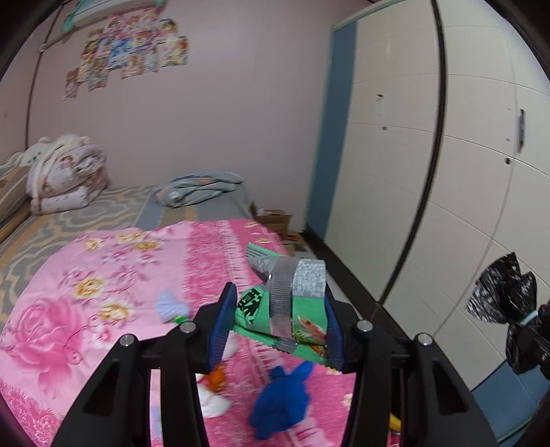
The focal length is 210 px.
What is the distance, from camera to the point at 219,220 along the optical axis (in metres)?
0.93

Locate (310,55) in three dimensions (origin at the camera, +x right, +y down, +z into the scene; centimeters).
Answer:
(30.3, -151.3, 128.9)

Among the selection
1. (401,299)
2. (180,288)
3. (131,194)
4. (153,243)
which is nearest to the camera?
(180,288)

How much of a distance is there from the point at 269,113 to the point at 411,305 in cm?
162.7

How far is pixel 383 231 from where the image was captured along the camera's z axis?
1.06 metres

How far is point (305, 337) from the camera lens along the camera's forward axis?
0.293 ft

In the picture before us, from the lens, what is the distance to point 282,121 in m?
1.54

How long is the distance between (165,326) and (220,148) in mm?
1459

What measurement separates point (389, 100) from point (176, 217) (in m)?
1.31

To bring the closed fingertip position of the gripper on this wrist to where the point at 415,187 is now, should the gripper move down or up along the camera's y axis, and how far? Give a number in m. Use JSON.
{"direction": "up", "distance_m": 0.258}

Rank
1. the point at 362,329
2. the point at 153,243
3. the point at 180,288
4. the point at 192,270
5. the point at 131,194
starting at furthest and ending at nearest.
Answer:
the point at 131,194 > the point at 153,243 > the point at 192,270 > the point at 180,288 > the point at 362,329

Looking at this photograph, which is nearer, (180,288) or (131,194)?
(180,288)

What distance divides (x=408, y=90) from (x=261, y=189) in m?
1.36

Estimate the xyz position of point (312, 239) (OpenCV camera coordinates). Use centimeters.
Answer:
(34.1, 5.1, 188.3)

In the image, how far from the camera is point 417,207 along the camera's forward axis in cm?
82.0

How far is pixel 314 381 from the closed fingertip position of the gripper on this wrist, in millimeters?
303

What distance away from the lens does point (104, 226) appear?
2.643 feet

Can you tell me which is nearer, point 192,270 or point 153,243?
point 192,270

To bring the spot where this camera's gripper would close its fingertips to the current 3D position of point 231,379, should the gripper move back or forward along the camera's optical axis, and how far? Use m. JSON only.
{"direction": "forward", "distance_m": 0.172}

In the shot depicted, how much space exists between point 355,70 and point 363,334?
1.64 meters

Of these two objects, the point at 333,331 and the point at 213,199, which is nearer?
the point at 333,331

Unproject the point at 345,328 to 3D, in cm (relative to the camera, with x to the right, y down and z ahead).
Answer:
(2.8, 3.7, 7.5)

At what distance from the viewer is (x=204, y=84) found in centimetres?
124.1

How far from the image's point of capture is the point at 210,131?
4.732 ft

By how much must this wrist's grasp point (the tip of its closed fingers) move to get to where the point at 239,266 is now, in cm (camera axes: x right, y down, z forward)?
(-10.5, 5.9, 47.9)

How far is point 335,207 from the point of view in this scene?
4.966ft

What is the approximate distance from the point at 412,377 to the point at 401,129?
3.792 feet
